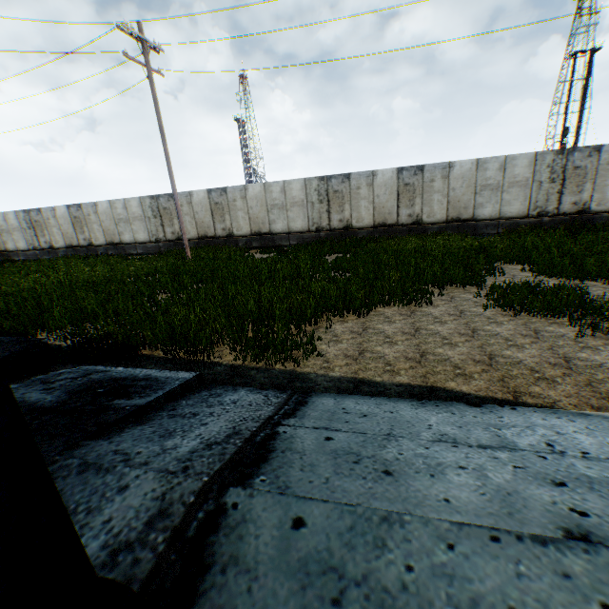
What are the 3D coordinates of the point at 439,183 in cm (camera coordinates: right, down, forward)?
(680, -612, 1537)

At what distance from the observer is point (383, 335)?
5.88m

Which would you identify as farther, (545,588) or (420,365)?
(420,365)

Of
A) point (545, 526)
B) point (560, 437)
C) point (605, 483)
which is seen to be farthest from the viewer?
point (560, 437)

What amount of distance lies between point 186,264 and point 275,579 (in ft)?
43.8

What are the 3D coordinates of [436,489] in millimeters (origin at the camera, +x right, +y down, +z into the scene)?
(921, 1294, 2129)

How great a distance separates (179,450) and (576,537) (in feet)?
9.25

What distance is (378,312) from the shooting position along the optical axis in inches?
277

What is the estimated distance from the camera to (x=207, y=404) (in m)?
3.86

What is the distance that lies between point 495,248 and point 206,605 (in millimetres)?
13184

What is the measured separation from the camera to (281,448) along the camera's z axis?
273 centimetres

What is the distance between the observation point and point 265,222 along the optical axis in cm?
1819

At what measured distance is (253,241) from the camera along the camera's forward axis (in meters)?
18.7

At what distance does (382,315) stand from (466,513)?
5122 millimetres

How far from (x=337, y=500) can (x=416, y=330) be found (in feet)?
14.6

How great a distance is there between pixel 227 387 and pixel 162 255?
16.1 metres

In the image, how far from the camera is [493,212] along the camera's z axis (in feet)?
50.0

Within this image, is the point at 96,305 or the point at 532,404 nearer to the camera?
the point at 532,404

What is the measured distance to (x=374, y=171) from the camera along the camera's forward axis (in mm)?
15898

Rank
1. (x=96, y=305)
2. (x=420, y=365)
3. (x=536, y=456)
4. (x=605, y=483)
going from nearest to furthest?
1. (x=605, y=483)
2. (x=536, y=456)
3. (x=420, y=365)
4. (x=96, y=305)

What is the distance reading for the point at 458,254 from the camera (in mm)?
10727

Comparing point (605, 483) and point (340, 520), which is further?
point (605, 483)

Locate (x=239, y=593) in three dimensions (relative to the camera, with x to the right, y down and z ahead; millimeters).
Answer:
(-339, 1502, 1584)
